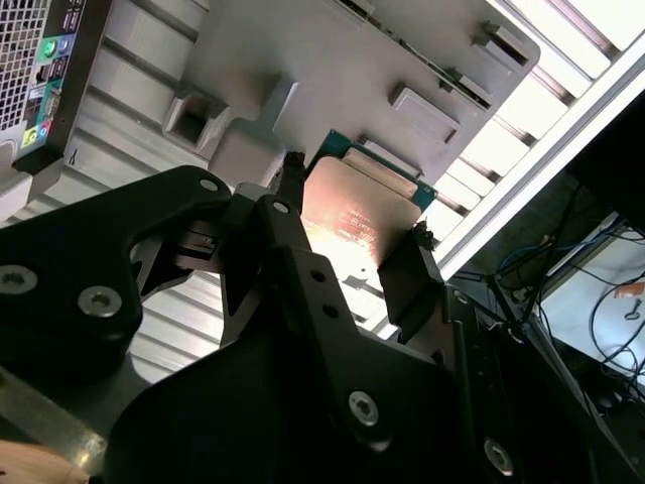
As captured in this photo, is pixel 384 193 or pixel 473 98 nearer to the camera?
pixel 384 193

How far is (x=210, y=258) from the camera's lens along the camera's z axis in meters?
0.11

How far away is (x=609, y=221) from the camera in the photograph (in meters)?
1.02

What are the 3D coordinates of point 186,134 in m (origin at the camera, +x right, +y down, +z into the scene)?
(-0.098, -0.077, 0.291)

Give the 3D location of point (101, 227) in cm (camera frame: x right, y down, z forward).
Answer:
(-4.3, -0.2, 7.7)

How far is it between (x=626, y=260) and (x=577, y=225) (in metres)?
0.17

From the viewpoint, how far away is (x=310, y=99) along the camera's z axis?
0.31 meters

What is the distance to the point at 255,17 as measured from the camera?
0.28 meters

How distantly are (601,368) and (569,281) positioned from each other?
55.8 cm

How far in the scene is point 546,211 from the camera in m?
1.31

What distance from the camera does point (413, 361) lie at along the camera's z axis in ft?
0.28

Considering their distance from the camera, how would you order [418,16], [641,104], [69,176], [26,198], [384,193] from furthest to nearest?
[641,104], [69,176], [26,198], [418,16], [384,193]

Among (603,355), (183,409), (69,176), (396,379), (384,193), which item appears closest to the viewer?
(183,409)

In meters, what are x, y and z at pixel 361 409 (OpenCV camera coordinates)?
(0.006, 0.027, 0.063)

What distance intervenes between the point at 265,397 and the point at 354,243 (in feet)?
0.31

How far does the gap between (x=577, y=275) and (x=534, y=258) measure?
0.14 meters

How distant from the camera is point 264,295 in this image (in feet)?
0.29

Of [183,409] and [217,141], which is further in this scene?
[217,141]

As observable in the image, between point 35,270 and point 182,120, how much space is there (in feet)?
0.84

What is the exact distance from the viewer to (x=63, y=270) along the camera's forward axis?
6.6 cm

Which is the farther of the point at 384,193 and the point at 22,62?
the point at 22,62

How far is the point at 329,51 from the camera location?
0.29 meters

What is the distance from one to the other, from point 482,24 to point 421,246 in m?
0.22
